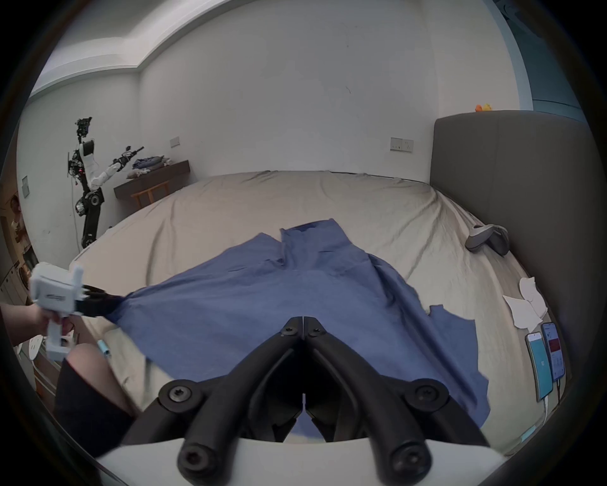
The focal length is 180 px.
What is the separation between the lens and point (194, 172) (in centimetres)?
160.0

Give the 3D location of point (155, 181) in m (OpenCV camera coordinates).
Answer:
(-1.358, -0.571, 1.212)

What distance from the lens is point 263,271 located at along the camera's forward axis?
14.63 inches

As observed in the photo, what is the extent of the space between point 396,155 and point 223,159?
4.853 ft

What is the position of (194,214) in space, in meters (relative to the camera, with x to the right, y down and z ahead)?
(-0.493, -0.133, 0.708)

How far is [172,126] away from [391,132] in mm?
2129

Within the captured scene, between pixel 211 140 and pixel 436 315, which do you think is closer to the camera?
pixel 436 315

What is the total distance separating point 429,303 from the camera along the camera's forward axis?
26.5 cm

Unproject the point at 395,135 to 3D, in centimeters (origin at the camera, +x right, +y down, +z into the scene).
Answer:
(66.0, -77.2, 102.2)

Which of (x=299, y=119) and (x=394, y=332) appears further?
(x=299, y=119)

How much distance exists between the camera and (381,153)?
1.125 m

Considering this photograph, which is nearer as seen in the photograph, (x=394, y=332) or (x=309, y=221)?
(x=394, y=332)

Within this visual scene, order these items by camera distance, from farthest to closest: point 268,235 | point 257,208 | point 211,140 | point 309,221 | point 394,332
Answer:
point 211,140, point 257,208, point 309,221, point 268,235, point 394,332

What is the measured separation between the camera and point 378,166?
1185 millimetres

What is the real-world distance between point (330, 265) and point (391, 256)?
0.153 m

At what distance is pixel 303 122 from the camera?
1.149 metres

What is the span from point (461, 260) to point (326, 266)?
1.194 ft

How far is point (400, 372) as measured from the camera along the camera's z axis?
17.5cm

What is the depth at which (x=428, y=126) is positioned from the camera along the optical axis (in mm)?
900

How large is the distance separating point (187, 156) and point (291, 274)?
194.3cm

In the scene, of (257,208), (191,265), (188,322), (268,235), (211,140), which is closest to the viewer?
(188,322)

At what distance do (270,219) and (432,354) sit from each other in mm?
565

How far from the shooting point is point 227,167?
1.488m
